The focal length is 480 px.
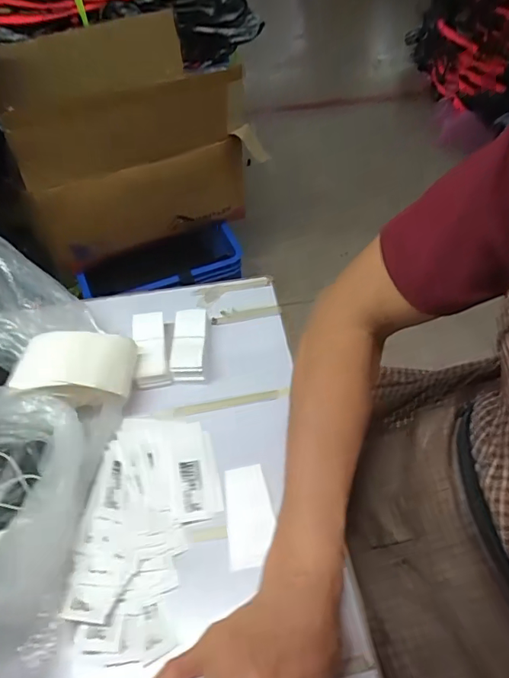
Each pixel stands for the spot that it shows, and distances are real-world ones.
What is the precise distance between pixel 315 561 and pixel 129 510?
0.501 feet

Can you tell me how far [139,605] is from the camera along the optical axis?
1.166 feet

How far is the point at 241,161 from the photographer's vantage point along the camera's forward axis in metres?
1.21

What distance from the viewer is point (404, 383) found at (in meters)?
0.52

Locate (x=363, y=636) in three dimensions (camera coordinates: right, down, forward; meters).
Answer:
(0.078, 0.212, 0.344)

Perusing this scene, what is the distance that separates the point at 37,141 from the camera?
98.0cm

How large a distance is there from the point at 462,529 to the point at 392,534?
0.08m

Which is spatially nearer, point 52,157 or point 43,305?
point 43,305

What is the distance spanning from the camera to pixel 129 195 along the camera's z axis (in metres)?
1.06

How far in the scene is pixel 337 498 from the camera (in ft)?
1.14

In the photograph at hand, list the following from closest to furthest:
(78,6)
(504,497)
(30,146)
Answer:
(504,497) → (30,146) → (78,6)

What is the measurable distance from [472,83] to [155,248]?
5.048ft

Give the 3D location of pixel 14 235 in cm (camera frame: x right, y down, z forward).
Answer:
(-84.7, -36.5, 171.0)

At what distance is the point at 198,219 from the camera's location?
1251mm

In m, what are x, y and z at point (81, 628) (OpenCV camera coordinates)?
(-0.120, 0.202, 0.336)

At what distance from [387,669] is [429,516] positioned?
0.12 metres

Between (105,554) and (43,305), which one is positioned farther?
(43,305)

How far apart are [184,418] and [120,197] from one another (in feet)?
2.45

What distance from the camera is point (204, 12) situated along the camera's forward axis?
139.1cm

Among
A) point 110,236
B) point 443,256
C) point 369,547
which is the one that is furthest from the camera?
point 110,236

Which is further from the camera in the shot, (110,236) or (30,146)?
(110,236)

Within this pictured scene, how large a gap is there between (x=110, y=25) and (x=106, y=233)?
0.60 meters

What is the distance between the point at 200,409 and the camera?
461 mm
